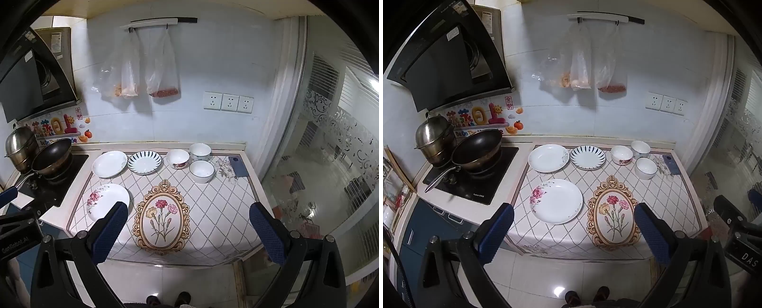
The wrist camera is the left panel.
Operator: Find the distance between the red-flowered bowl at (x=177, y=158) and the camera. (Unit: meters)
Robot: 0.743 m, roughly.
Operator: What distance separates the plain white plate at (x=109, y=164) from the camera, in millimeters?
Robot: Maybe 736 mm.
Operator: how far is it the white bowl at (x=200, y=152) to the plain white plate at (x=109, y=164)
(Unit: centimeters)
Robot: ~50.6 cm
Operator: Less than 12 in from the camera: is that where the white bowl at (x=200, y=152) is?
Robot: nope
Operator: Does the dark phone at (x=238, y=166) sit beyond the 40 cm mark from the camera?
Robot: yep
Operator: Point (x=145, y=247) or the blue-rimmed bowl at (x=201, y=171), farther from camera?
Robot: The blue-rimmed bowl at (x=201, y=171), it's more distant.
